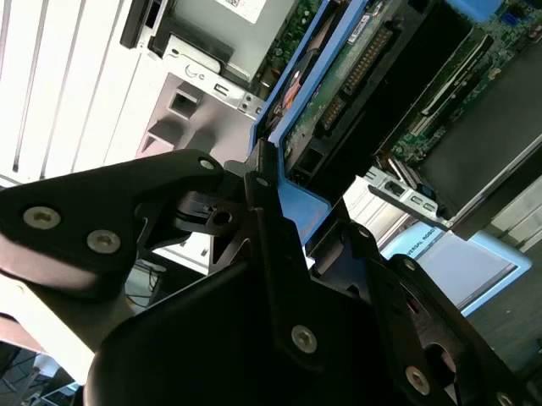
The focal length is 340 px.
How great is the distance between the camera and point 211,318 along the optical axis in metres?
0.070

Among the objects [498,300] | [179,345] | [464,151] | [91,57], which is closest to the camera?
[179,345]

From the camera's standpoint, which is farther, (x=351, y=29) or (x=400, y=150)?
(x=400, y=150)

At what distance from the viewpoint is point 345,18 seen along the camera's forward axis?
136 millimetres

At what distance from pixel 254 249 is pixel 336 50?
0.305 ft

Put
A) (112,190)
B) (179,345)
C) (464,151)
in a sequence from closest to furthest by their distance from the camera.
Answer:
(179,345) < (112,190) < (464,151)

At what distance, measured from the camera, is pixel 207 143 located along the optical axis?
449 mm

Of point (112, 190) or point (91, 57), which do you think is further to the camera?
point (91, 57)

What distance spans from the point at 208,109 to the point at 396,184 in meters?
0.263

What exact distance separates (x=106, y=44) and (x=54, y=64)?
0.256ft

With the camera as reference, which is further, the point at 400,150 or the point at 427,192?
the point at 400,150

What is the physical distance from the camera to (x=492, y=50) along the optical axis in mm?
381

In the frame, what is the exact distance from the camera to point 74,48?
41.6 cm

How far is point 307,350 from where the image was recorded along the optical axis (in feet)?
0.215

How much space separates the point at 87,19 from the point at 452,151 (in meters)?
0.466

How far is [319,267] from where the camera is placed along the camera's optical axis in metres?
0.133

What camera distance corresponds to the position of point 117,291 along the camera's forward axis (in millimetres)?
70

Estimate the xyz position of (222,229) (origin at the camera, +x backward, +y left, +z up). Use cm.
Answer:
(-11.6, 1.6, -1.0)

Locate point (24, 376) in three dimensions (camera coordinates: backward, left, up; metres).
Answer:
(-2.072, 1.529, -1.104)

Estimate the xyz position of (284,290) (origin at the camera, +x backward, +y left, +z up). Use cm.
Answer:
(-7.6, -0.3, -2.0)

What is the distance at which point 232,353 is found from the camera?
65mm

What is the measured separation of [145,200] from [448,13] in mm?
110

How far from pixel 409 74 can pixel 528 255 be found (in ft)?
1.921
